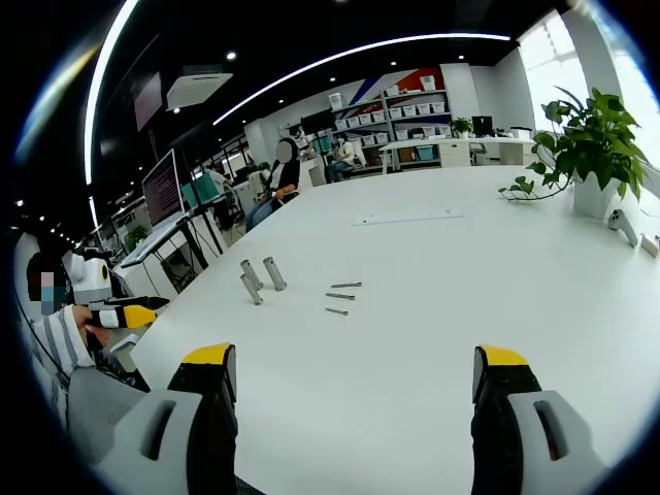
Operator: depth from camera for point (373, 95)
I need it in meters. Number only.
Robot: 3.899
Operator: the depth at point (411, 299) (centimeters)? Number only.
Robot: 30.0
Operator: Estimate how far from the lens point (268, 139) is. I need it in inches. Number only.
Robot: 205.1
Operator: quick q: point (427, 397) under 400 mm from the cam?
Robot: Yes.
